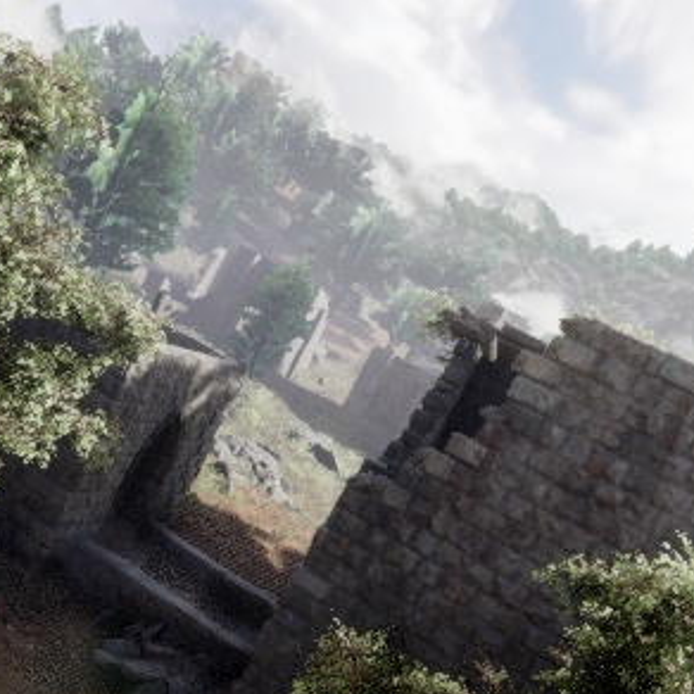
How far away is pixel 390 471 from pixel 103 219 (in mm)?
20616

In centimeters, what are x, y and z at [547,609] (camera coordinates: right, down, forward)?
(315, 423, 1216)

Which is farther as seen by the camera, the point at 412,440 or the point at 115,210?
the point at 115,210

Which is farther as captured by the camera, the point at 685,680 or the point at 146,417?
the point at 146,417

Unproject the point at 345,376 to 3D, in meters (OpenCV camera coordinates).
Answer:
(-0.39, 2.78, 63.27)

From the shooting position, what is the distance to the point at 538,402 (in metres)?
12.5

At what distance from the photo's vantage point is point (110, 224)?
31612mm

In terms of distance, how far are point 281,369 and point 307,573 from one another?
3918 cm

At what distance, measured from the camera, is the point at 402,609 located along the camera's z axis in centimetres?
1262

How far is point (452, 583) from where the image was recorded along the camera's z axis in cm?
1251

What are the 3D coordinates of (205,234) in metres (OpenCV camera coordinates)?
(-14.15, -10.55, 75.72)

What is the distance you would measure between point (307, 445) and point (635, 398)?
90.5 feet

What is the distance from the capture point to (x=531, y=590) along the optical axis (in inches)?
482

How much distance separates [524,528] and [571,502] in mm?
817

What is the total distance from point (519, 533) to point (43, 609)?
8.67 m

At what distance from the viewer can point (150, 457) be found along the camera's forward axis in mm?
19937

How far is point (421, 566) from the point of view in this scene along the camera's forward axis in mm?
12650

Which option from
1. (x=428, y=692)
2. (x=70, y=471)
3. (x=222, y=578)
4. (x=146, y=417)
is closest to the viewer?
(x=428, y=692)

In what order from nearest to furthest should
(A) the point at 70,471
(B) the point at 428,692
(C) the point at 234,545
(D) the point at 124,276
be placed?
(B) the point at 428,692, (A) the point at 70,471, (C) the point at 234,545, (D) the point at 124,276

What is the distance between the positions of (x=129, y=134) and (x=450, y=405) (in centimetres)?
1950

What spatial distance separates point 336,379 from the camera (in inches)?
2433

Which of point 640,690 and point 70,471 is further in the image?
point 70,471

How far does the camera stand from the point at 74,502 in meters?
14.6
